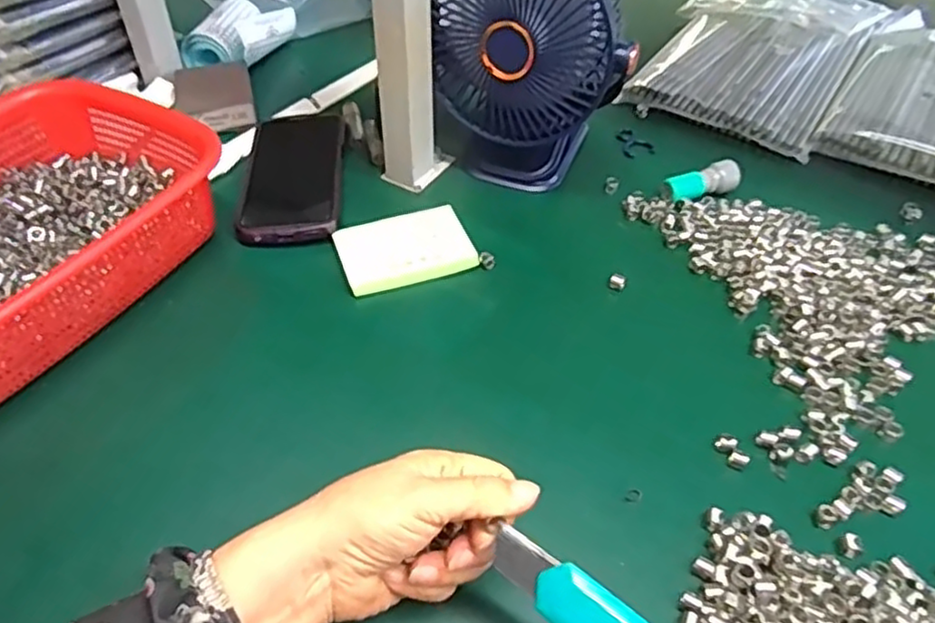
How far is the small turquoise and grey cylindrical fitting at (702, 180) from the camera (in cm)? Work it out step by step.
Edge pixels: (668, 195), (741, 170)
True size ≈ 6.2 cm
Size in pixels = √((741 − 668)² + (195 − 170)²) = 77 px
Focal length ≈ 690 px
Distance = focal length × true size ÷ size in pixels = 690 × 6.2 ÷ 77 = 55.6 cm
